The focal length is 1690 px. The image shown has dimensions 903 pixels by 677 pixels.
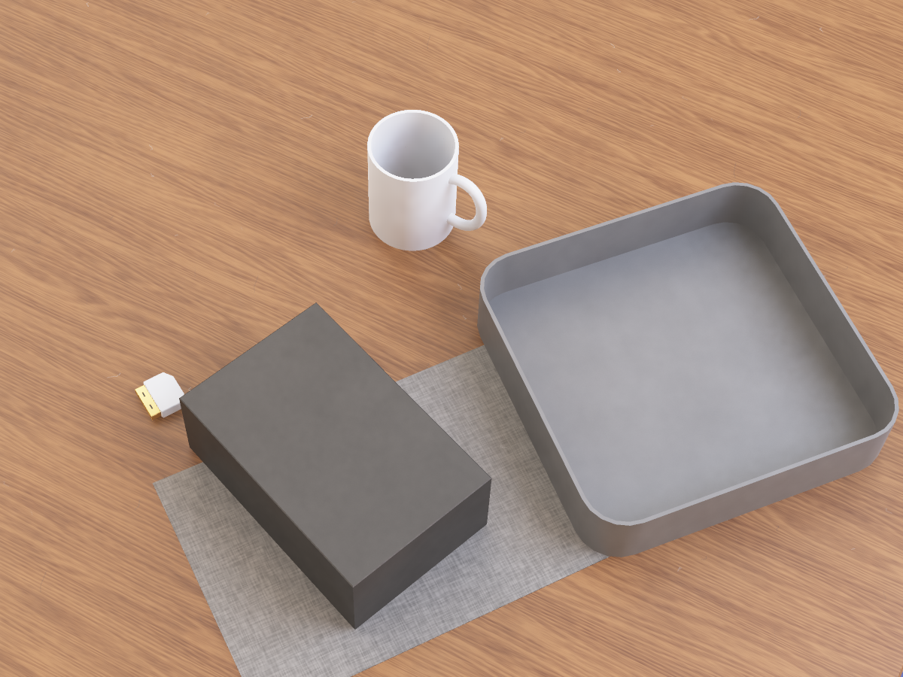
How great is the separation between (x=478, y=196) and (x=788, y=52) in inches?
16.14

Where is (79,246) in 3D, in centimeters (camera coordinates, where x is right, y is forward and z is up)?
(-34.0, 154.2, 8.4)

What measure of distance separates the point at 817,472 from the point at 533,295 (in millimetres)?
300

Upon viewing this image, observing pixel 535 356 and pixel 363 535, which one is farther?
pixel 535 356

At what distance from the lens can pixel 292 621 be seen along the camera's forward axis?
1.353 meters

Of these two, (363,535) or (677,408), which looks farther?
(677,408)

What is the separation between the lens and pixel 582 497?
4.437 ft

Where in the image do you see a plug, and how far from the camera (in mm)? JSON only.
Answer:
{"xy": [160, 396], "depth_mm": 1448}

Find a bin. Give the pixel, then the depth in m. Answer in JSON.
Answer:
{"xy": [682, 367], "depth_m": 1.487}

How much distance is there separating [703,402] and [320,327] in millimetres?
342

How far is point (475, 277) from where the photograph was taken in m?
1.536

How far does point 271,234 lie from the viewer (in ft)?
5.104

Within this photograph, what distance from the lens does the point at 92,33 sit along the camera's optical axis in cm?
167.9

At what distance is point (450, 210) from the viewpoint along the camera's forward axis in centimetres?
153.1

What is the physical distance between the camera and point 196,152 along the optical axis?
1.604m

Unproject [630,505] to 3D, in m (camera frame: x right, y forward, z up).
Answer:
(0.150, 1.413, -0.140)

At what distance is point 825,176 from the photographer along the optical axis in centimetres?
161.0

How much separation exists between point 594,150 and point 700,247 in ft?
0.485

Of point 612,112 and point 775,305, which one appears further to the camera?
point 612,112
